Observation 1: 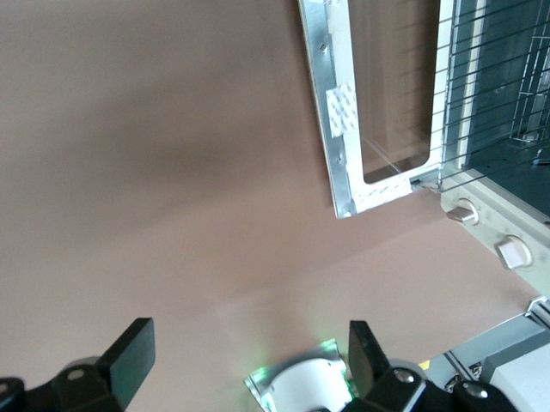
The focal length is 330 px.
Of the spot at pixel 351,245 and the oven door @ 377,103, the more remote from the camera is the spot at pixel 351,245.
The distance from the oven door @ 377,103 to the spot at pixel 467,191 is 154 millimetres.
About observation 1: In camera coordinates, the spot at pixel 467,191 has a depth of 398 millimetres.
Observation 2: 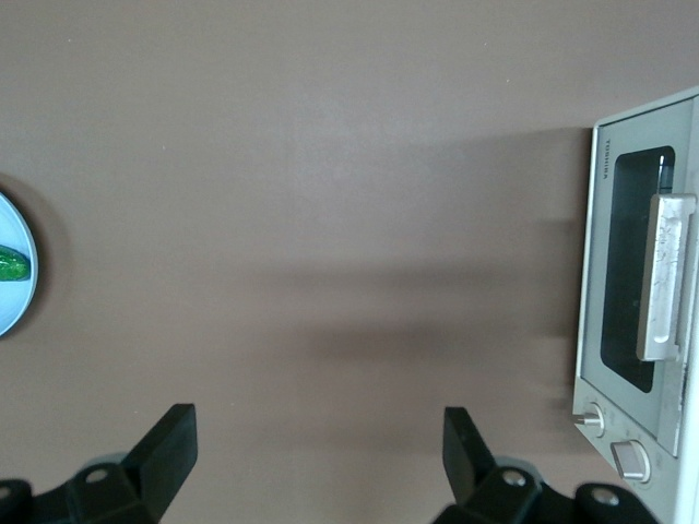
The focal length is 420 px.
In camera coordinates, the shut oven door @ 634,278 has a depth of 397 millimetres.
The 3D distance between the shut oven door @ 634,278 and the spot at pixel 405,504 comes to 408 millimetres.
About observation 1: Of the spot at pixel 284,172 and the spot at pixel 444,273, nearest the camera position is the spot at pixel 284,172.
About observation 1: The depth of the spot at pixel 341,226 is 469 millimetres.
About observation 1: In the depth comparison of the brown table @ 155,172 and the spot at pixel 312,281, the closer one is the brown table @ 155,172.
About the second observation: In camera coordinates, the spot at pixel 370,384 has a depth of 544 millimetres.
